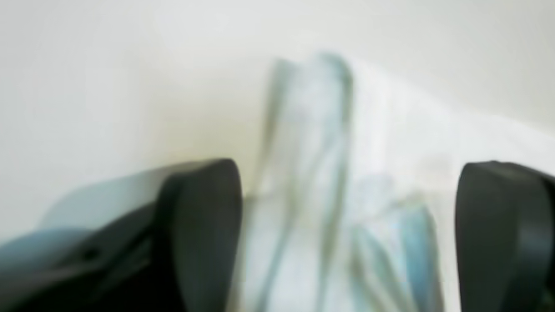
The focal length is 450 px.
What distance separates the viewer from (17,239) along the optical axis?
10.4cm

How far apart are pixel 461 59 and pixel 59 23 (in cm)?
13.6

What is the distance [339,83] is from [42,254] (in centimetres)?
9.1

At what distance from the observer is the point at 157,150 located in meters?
0.116

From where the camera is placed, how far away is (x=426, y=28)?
0.163 metres

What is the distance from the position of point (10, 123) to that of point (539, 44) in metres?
0.209

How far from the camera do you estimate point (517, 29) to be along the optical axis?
0.634 ft

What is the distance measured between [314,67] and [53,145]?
7.0cm

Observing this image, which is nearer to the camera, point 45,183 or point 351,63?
point 45,183

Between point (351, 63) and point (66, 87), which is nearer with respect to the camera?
point (66, 87)

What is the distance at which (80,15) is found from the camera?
106 mm

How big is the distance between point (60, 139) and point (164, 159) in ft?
0.071

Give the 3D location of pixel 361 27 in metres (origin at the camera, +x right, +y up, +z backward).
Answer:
(0.027, 0.040, -0.146)

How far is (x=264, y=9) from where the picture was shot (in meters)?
0.127

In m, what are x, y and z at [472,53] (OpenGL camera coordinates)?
(0.079, 0.042, -0.179)

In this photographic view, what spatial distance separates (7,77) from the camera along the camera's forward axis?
100mm

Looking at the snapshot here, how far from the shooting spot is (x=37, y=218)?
0.345 feet

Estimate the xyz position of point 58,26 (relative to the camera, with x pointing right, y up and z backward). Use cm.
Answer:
(-4.3, 2.5, -10.4)

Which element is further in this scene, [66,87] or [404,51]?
[404,51]

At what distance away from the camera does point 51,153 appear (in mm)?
105
